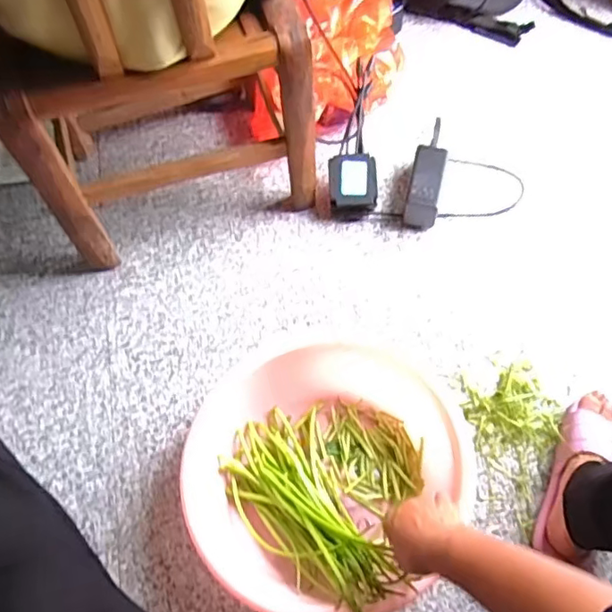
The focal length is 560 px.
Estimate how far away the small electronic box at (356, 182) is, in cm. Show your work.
Opposite edges: (353, 153), (353, 211)
Real size ~ 9.0 cm
Apparent size = 211 - 153 = 58 px
Depth = focal length * real size / apparent size = 560 * 9.0 / 58 = 86.9 cm
